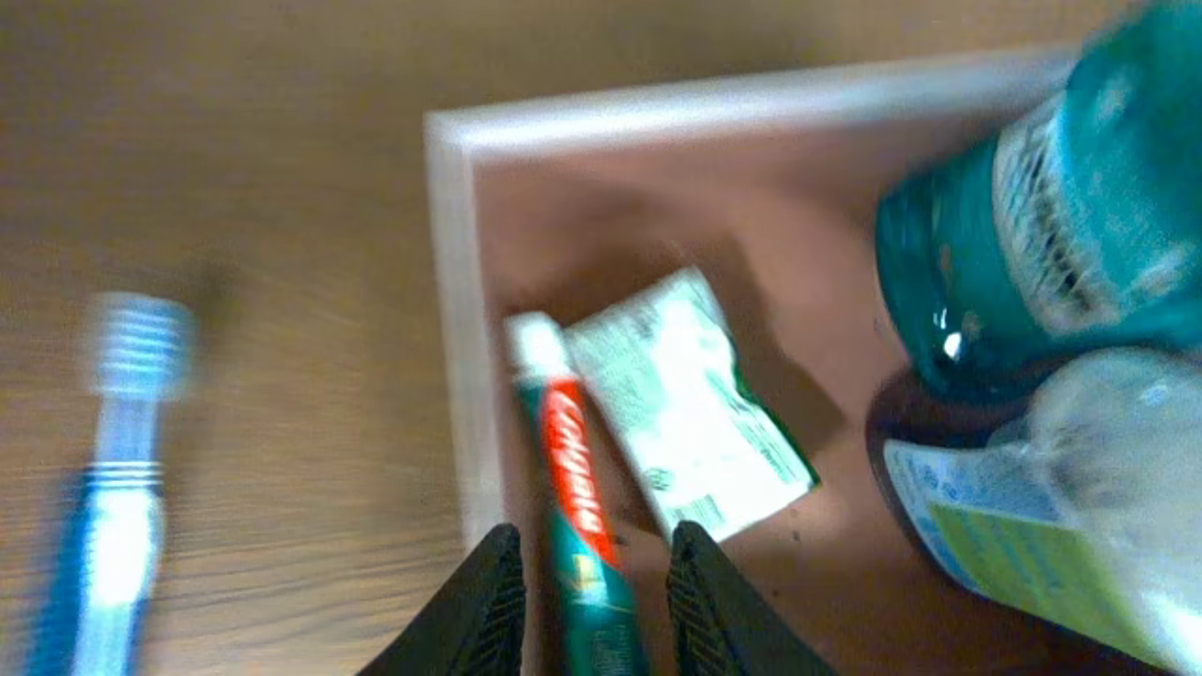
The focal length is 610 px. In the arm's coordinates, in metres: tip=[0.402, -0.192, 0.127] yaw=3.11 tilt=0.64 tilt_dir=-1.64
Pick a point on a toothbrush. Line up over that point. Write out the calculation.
Toothbrush: pixel (143, 325)
Going straight down, the gripper lands at: (589, 498)
Error right in the picture ≈ -0.174 m
Error up in the picture ≈ 0.061 m
Picture right, in the arm's axes = (cos(yaw), sin(yaw)) = (cos(3.11), sin(3.11)) = (-1.000, 0.032)
Picture up, in the arm's axes = (-sin(yaw), cos(yaw)) = (-0.032, -1.000)
Move = error right × picture right + error up × picture up = -0.174 × (-1.000, 0.032) + 0.061 × (-0.032, -1.000) = (0.172, -0.067) m
Goal = tip + move = (0.402, -0.192) + (0.172, -0.067) = (0.574, -0.259) m
Distance to move = √(0.172² + (-0.067)²) = 0.185 m
Lined up before moving (within 0.02 m)? 0.185 ≥ 0.02, so no
